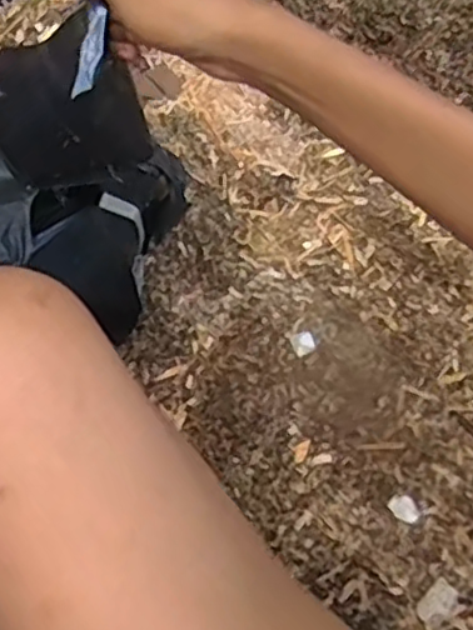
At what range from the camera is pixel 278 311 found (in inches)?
27.73

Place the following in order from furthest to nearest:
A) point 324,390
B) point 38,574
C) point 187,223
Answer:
point 187,223 → point 324,390 → point 38,574

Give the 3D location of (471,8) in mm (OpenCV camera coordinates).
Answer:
(258, -334, 813)

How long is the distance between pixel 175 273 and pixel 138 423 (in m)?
0.381

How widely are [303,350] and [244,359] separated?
0.166 ft

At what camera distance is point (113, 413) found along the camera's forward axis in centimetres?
32.8

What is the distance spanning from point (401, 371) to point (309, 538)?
15.5cm

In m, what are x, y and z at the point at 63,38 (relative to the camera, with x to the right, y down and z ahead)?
(-0.088, -0.139, 0.367)

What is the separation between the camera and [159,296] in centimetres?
69.8

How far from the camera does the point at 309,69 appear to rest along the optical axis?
0.335 metres

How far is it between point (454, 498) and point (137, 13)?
52.4cm

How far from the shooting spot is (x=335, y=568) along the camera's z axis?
70.1 cm

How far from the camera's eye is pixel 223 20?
0.341 m

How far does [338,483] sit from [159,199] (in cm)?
28.1

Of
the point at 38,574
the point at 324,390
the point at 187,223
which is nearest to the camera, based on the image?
the point at 38,574

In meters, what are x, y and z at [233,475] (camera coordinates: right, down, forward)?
(-0.004, 0.125, 0.664)

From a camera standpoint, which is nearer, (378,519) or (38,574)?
(38,574)

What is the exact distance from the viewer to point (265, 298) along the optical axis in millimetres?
706

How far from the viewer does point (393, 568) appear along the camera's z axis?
69.4 centimetres

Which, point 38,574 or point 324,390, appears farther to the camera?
point 324,390

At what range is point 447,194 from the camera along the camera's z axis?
1.103ft

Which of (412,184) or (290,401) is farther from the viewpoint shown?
(290,401)

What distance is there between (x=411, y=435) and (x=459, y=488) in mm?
62
